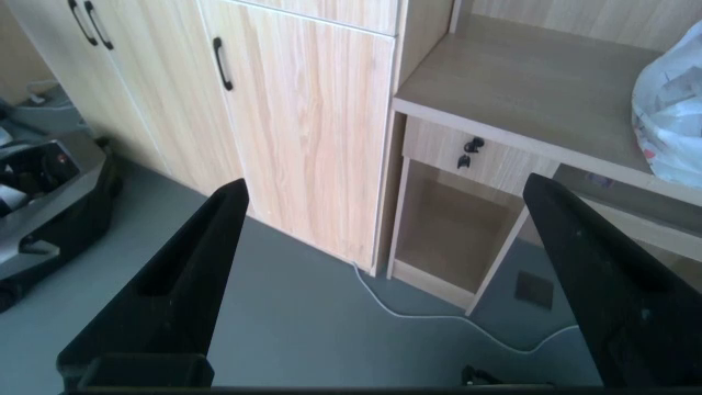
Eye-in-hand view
1. Given the floor located at (318, 318) and point (597, 99), return the one closer to the camera.
point (597, 99)
2. Who's closer to the camera, point (331, 148) or point (388, 261)?
point (331, 148)
3. Does point (259, 188) fall at a range of less than 200 centimetres from the camera? Return a boolean.
True
